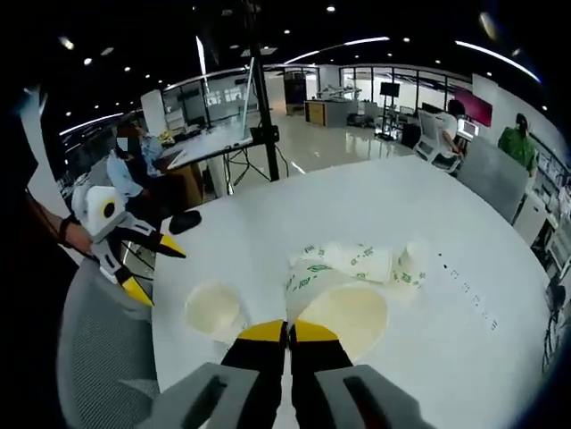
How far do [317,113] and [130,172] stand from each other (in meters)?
4.23

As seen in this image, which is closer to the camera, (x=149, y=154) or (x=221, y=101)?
(x=149, y=154)

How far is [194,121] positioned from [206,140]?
5.34m

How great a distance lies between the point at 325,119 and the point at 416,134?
2.13 m

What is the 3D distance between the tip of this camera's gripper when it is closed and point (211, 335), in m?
0.12

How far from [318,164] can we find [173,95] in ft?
16.20

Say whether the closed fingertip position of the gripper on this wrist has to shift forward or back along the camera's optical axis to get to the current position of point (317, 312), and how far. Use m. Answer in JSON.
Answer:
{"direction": "back", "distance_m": 0.034}

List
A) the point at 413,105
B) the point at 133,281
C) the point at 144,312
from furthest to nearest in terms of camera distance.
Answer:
the point at 413,105 > the point at 144,312 > the point at 133,281

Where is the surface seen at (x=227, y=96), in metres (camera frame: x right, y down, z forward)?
(-1.723, -3.865, 4.284)

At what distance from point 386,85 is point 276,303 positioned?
4067 mm

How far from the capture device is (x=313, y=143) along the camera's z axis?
3.15 metres

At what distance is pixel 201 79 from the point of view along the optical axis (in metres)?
3.65

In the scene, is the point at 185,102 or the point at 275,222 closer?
the point at 275,222

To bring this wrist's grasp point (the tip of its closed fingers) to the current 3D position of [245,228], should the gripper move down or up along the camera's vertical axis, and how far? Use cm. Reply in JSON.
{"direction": "up", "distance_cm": 5.6}

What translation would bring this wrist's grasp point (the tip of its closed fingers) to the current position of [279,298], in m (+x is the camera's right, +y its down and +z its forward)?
(-0.023, 0.060, 0.168)

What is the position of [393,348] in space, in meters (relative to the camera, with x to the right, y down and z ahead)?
(0.162, 0.180, 0.205)

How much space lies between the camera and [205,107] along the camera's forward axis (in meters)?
4.28

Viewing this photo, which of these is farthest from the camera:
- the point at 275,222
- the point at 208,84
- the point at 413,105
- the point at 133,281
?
the point at 208,84

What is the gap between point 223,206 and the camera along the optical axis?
1.700 feet

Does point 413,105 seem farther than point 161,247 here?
Yes

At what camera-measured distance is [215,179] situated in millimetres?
1728

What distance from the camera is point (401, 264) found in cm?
24.8

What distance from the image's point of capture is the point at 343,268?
277mm

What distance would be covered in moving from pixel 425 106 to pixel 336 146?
2.04m

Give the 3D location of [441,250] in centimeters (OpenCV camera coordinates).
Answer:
(36.3, 5.2, 32.6)

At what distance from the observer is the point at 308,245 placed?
0.38 m

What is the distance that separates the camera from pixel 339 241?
38.1 cm
